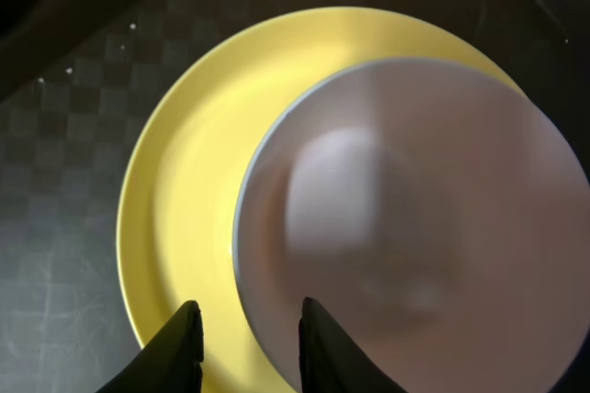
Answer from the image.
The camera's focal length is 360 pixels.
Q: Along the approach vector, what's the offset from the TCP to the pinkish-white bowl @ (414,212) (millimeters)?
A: 43 millimeters.
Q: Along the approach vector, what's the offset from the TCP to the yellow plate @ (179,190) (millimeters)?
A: 68 millimeters.
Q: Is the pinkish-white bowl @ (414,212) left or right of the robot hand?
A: Right.
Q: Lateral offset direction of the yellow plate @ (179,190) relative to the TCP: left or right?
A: Left.
